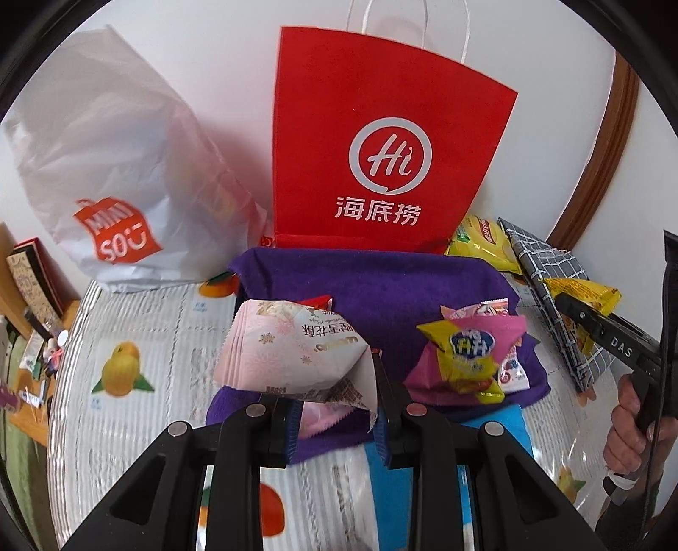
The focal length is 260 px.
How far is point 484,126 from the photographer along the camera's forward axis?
187 millimetres

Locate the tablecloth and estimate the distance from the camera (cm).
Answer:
[140, 339], 22.5 cm

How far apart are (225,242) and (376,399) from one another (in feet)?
0.785

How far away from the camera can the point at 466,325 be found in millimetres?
211

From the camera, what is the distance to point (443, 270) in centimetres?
33.1

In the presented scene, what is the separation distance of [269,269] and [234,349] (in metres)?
0.226

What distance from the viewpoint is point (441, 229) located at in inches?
11.56

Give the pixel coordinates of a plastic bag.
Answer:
(118, 170)

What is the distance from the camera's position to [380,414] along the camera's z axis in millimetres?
80

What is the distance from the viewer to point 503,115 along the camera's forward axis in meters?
0.173

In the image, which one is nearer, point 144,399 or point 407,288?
point 144,399

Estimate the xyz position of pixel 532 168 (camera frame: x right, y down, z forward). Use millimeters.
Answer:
(394, -250, 359)

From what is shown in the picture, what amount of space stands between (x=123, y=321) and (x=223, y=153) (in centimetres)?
25.0

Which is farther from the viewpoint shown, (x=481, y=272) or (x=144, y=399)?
(x=481, y=272)

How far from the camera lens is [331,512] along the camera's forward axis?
0.517 ft

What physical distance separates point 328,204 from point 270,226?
12.3 cm

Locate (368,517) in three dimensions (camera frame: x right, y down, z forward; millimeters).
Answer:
(27, 179, 151)

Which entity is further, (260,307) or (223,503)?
(260,307)

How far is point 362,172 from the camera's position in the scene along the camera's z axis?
9.23 inches
